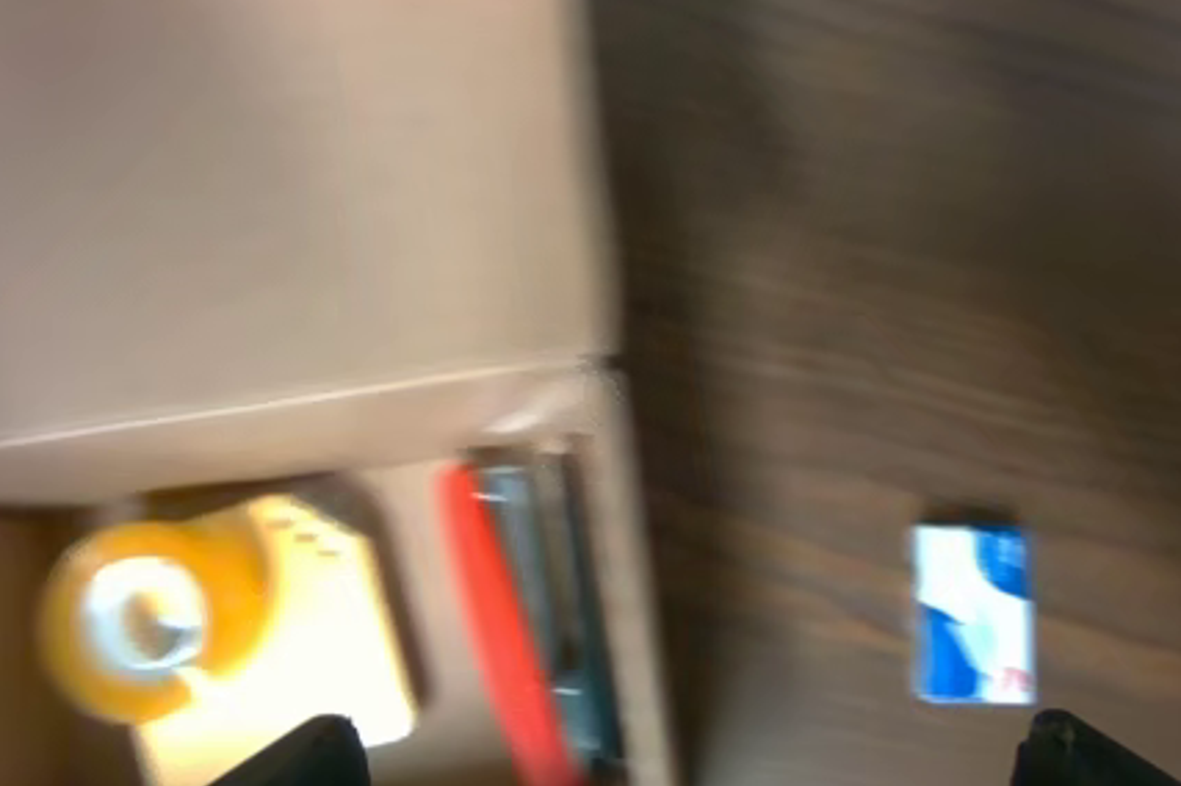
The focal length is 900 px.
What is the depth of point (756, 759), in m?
0.280
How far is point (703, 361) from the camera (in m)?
0.292
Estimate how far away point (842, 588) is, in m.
0.285
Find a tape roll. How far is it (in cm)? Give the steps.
Position in the image: (156, 607)
Edges: (40, 624), (266, 624)
Apparent size = 266 - 40 = 226 px
Physical size ≈ 6.1 cm
Depth = focal length * physical size / apparent size = 900 * 6.1 / 226 = 24.3 cm
